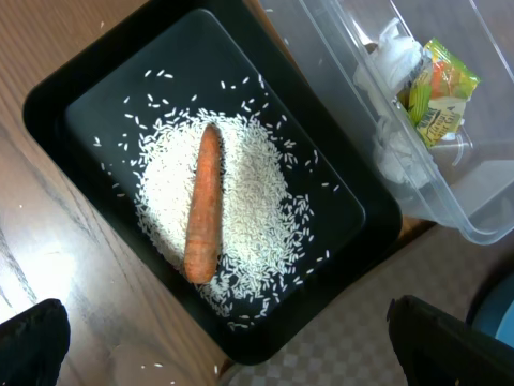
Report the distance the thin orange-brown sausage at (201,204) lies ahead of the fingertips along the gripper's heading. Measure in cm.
17.8 centimeters forward.
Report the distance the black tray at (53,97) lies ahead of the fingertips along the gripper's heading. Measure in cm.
19.7 centimeters forward.
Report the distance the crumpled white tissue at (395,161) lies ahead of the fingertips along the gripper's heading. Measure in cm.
19.0 centimeters forward.
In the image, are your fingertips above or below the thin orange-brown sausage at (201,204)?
The fingertips appear below the thin orange-brown sausage at (201,204) in the image.
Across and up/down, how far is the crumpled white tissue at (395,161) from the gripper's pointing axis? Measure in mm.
To line the gripper up with the crumpled white tissue at (395,161) in its own frame, it should move 136 millimeters right and 27 millimeters down.
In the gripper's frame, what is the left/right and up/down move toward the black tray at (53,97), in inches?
In the gripper's frame, pointing the fingers straight at the black tray at (53,97) calls for a shift of 5.2 inches left and 0.9 inches up.
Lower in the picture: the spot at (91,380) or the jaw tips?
In the picture, the spot at (91,380) appears lower than the jaw tips.
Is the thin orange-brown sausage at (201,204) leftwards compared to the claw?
yep
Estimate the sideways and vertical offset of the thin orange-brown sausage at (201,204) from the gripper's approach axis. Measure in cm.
To line the gripper up with the thin orange-brown sausage at (201,204) in its own frame, it should move 1.9 centimeters left and 5.9 centimeters down.
